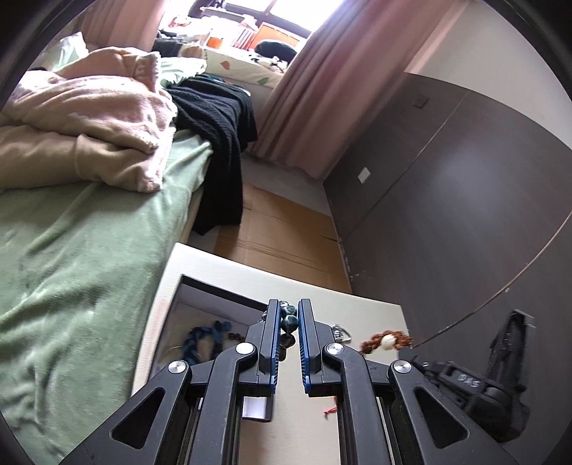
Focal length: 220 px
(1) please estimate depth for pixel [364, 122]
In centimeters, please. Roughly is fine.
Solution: Relative to the camera, pixel [364, 122] sits at a depth of 130 cm.
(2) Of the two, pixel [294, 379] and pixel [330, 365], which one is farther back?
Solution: As for pixel [294, 379] and pixel [330, 365], the farther away is pixel [294, 379].
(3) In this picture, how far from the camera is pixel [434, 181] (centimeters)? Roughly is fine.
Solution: Along the camera's viewing axis, pixel [434, 181] is 76 cm out.
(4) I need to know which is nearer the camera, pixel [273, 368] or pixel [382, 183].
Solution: Of pixel [273, 368] and pixel [382, 183], the shallower in depth is pixel [273, 368].
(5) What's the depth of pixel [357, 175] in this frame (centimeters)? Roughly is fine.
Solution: The distance between the lens and pixel [357, 175] is 132 cm.
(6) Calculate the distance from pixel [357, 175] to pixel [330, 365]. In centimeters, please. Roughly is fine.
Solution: Pixel [330, 365] lies at a distance from pixel [357, 175] of about 141 cm.
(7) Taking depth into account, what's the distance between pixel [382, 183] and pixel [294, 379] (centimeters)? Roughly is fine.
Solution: A string stretched from pixel [382, 183] to pixel [294, 379] would measure 112 cm.
